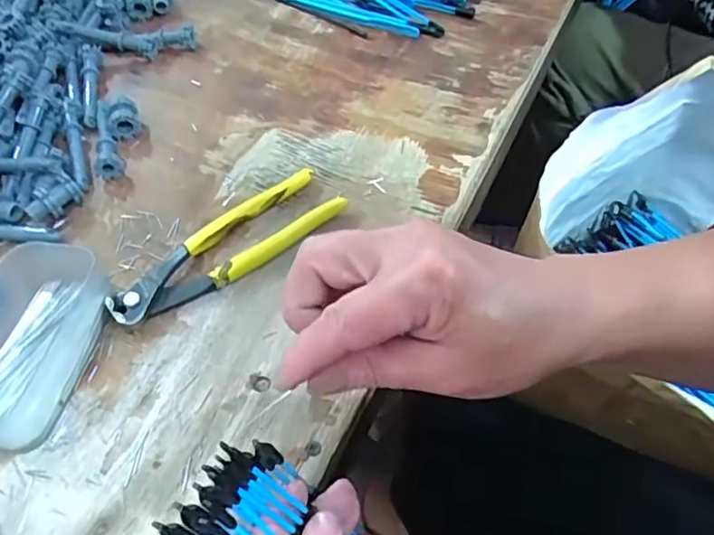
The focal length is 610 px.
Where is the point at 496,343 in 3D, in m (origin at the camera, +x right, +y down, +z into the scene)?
(0.049, 0.027, 0.214)

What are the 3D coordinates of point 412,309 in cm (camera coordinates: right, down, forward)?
(1.9, 1.5, 20.9)

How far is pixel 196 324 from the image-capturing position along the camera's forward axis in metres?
0.377

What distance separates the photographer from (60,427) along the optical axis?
1.122ft

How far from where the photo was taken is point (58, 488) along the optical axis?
322mm

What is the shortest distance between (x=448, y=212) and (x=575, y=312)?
19.6cm

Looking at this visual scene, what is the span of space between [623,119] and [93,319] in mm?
472

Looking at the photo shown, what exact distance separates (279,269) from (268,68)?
0.231 meters

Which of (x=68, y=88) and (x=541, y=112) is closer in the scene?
(x=68, y=88)

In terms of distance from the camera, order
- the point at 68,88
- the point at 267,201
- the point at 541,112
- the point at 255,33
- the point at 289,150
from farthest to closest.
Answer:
the point at 541,112, the point at 255,33, the point at 68,88, the point at 289,150, the point at 267,201

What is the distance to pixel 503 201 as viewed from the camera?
1031mm

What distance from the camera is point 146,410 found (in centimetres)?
34.5

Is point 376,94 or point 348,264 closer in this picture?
point 348,264

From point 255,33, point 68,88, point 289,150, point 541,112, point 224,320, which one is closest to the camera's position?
point 224,320

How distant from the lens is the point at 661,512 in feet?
1.363

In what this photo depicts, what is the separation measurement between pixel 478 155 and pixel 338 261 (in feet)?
0.826

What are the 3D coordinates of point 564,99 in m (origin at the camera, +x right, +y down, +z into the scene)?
(0.244, -0.198, 0.714)

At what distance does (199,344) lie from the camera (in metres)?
0.369

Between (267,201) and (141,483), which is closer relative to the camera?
(141,483)

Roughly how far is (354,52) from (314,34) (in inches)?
2.04

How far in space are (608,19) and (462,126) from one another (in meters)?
0.342

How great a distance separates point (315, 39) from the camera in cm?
56.0

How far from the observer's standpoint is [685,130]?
0.651 metres
